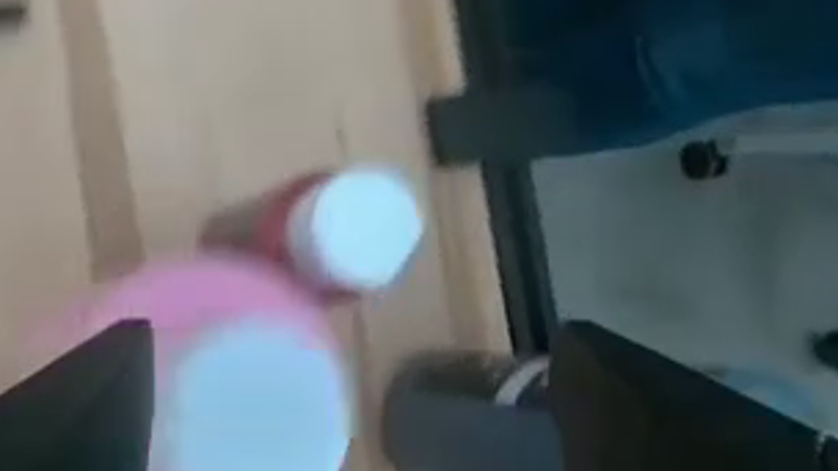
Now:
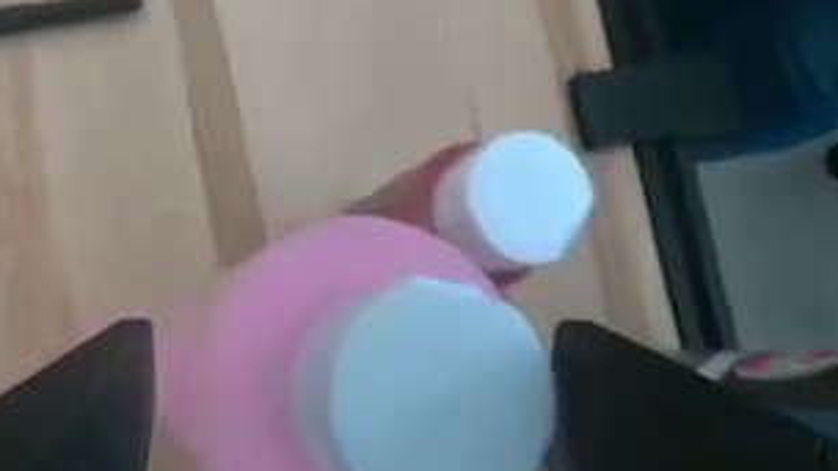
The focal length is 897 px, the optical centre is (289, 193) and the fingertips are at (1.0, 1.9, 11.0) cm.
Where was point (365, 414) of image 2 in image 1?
[203, 441]
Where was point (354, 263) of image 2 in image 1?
[205, 301]
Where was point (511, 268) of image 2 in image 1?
[347, 290]
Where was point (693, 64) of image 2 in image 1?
[535, 95]
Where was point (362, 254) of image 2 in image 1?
[212, 293]
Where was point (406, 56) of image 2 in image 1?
[278, 72]
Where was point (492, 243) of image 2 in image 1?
[331, 268]
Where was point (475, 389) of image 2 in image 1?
[291, 409]
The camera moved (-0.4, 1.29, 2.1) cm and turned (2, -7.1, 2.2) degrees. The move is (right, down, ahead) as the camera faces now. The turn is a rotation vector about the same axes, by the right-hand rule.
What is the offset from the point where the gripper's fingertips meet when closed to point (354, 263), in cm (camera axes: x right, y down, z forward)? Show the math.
Same point in image 1: (205, 301)
Lens distortion: small
Without the rotation = (205, 301) rotated by (-2, 7.1, -2.2) degrees = (321, 334)
Parallax in y = 334 - 263 = 71 px
Pixels from centre = 334 - 193 = 141 px
Depth = (focal length * move down - pixels from centre * move ahead) / parallax = (897 * 1.29 - 141 * 2.1) / 71 = (1157.13 - 296.1) / 71 = 861.03 / 71 = 12.1 cm
Right of the camera = (x - centre x) * depth / focal length = (354 - 289) * 12.1 / 897 = 0.9 cm
Down from the camera = (y - centre y) * depth / focal length = (263 - 193) * 12.1 / 897 = 0.9 cm
Offset = (right, down, depth) - fingertips = (0.9, 0.9, 12.1) - (1.0, 1.9, 11.0) = (-0.1, -1.0, 1.1) cm
Between the fingers? maybe
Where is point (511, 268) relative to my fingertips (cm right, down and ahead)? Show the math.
Same point in image 1: (347, 290)
Lens distortion: small
Without the rotation = (347, 290) rotated by (-2, 7.1, -2.2) degrees = (465, 319)
Parallax in y = 319 - 268 = 51 px
Pixels from centre = 319 - 193 = 126 px
Depth = (focal length * move down - pixels from centre * move ahead) / parallax = (897 * 1.29 - 126 * 2.1) / 51 = (1157.13 - 264.6) / 51 = 892.53 / 51 = 17.5 cm
Right of the camera = (x - centre x) * depth / focal length = (511 - 289) * 17.5 / 897 = 4.3 cm
Down from the camera = (y - centre y) * depth / focal length = (268 - 193) * 17.5 / 897 = 1.5 cm
Offset = (right, down, depth) - fingertips = (4.3, 1.5, 17.5) - (1.0, 1.9, 11.0) = (3.3, -0.4, 6.5) cm
Between the fingers? no
